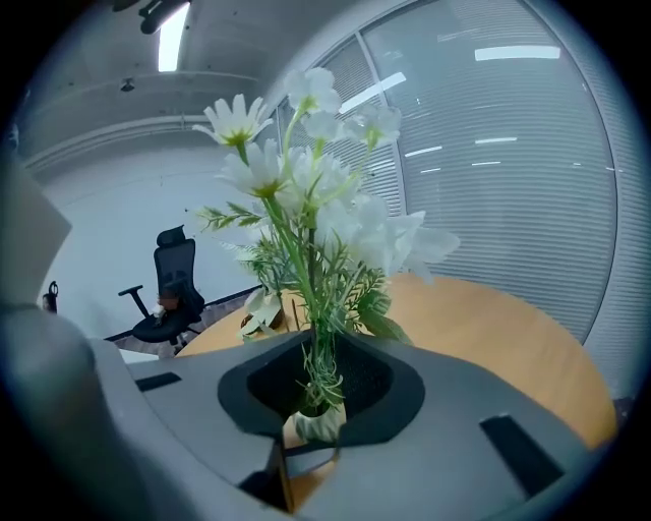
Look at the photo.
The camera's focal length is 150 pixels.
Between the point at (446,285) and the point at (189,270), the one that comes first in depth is the point at (446,285).
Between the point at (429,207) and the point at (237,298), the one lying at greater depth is the point at (237,298).
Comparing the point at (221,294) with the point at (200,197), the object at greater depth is the point at (221,294).
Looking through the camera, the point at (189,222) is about 6 ft away.
